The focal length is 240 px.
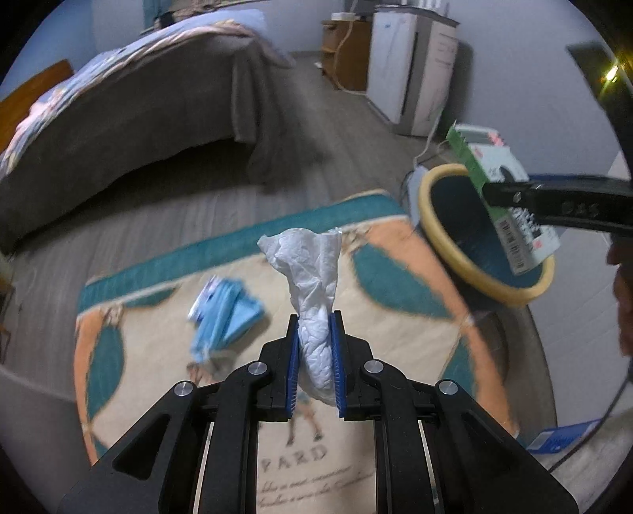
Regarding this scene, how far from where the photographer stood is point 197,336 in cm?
19.3

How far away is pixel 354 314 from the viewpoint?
9.35 inches

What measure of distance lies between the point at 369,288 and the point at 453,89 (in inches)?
40.90

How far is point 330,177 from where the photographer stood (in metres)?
0.712

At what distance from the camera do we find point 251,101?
0.508 m

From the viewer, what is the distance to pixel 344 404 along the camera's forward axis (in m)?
0.064

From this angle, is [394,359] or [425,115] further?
[425,115]

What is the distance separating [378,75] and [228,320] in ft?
3.807

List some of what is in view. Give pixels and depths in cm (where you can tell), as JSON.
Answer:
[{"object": "bed", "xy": [131, 110]}, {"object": "bin", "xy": [442, 237], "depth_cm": 25.3}, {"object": "white cabinet", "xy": [408, 63], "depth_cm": 62.8}, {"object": "patterned rug", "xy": [166, 355], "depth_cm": 20.9}]

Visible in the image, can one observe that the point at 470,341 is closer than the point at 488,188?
No

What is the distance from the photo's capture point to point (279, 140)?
0.744 meters

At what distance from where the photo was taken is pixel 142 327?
0.221 metres

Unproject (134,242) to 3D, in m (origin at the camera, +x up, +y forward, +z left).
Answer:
(0.054, 0.572, 0.542)

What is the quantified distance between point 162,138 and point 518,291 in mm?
854

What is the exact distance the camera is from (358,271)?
261 mm

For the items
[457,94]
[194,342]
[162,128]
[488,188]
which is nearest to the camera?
[488,188]

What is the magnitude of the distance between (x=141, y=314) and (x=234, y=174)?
0.607 metres

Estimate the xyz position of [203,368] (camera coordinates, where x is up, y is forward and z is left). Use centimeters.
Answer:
(-10.7, 20.7, 11.4)
